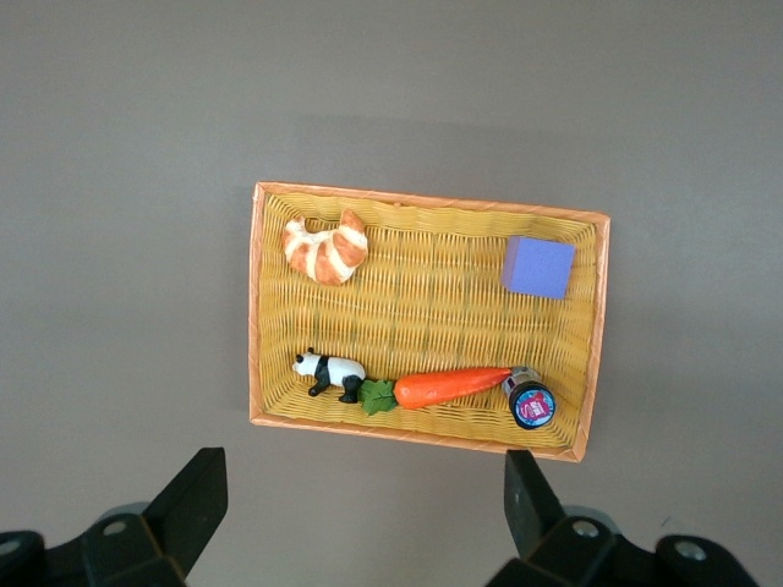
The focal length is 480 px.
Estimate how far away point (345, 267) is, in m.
0.552
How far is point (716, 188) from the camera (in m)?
0.559
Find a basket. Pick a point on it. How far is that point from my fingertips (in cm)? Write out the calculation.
Where the fingertips would meet: at (365, 478), depth ~ 16.4 cm
Basket: at (425, 306), depth ~ 59.3 cm
Ahead = object depth - fingertip depth = 59.3 - 16.4 = 42.9 cm
Right of the fingertips ~ 4.7 cm
Down from the fingertips ~ -5.3 cm
Straight-line distance = sqrt(ahead**2 + right**2 + down**2) = sqrt(42.9**2 + 4.7**2 + (-5.3)**2) = 43.5 cm
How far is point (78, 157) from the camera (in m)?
0.605
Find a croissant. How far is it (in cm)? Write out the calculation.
Location: (327, 256)
Opposite edges: (286, 255), (366, 243)
Apparent size = sqrt((366 - 286)**2 + (255 - 243)**2) = 81 px
Actual size ~ 9.5 cm
Depth = focal length * actual size / apparent size = 480 * 9.5 / 81 = 56.3 cm
